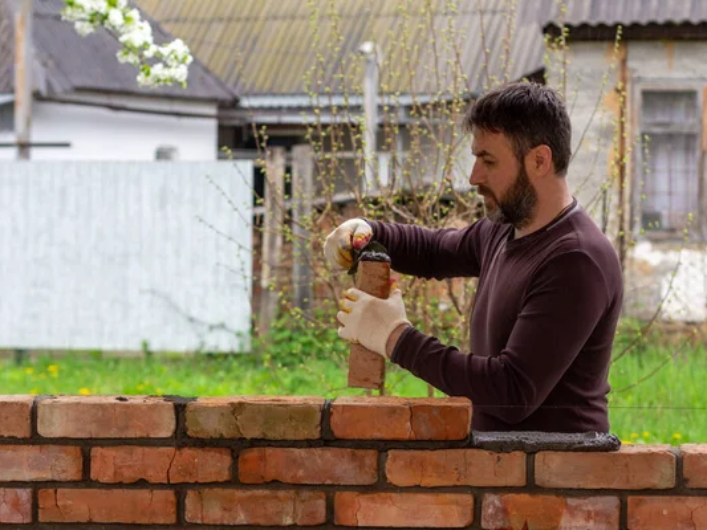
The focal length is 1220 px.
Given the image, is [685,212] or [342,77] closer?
[342,77]

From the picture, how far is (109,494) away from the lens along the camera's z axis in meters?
2.48

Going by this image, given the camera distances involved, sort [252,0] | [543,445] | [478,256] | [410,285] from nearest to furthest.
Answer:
[543,445] < [478,256] < [410,285] < [252,0]

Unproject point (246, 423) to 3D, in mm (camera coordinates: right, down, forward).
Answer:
(-214, 316, 2440)

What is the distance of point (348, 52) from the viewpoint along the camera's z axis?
12360mm

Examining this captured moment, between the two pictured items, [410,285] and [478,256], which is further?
[410,285]

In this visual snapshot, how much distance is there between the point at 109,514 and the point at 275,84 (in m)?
10.8

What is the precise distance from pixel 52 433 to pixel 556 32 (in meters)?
6.89

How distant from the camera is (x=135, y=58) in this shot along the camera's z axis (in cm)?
605

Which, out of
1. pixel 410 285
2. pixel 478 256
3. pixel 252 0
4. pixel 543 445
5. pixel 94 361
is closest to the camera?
pixel 543 445

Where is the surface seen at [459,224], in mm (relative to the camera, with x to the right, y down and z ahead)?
(431, -164, 4972)

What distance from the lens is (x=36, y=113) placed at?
1214cm

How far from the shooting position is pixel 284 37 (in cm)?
1339

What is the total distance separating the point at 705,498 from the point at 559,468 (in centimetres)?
29

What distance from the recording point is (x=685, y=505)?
240cm

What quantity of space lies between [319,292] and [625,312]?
8.06 feet

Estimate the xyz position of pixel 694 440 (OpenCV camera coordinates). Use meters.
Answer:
(1.33, 0.69, 4.77)

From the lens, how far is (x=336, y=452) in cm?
243

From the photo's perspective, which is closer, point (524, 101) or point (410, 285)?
point (524, 101)

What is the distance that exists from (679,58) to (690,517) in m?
6.96

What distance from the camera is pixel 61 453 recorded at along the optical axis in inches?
98.1

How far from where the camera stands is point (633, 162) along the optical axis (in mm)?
8690

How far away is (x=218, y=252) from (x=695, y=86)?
3.67 m
